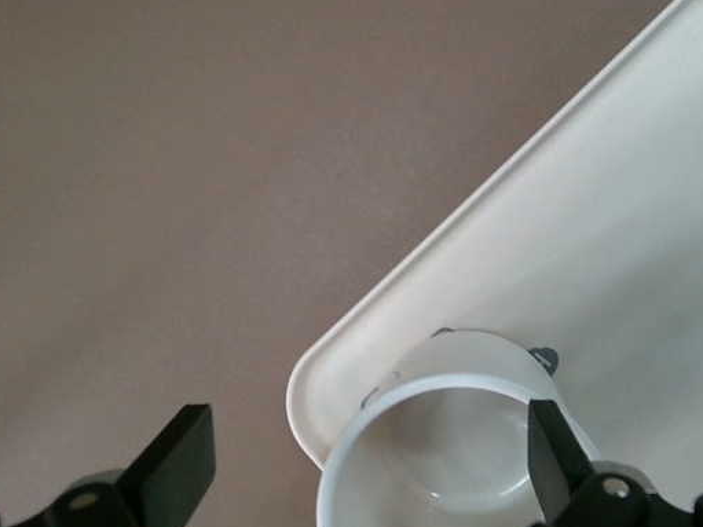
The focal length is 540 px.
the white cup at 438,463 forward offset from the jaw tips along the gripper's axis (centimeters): 8
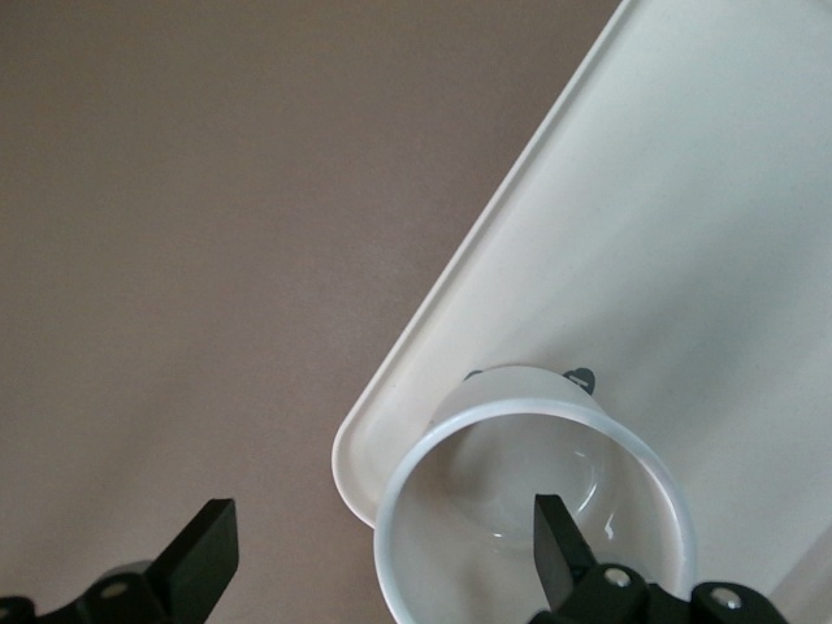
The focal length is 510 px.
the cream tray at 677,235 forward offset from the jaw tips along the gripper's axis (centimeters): 6
